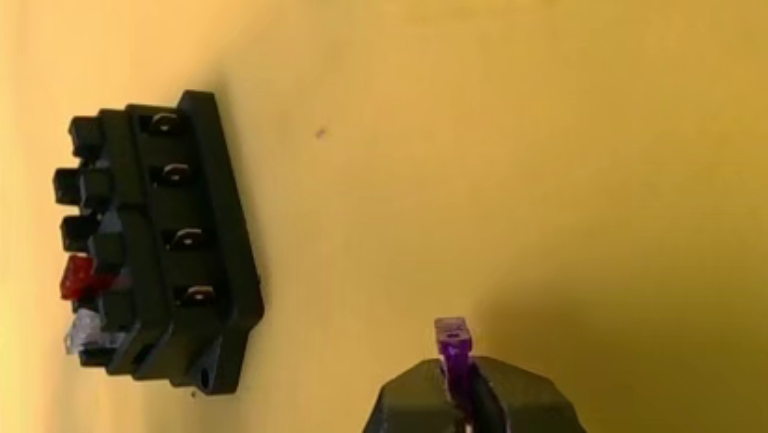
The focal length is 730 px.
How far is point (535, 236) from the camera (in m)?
0.10
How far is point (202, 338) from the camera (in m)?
0.18
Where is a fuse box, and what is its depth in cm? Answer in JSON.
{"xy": [159, 247], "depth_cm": 17.5}
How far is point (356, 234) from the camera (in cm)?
14.1
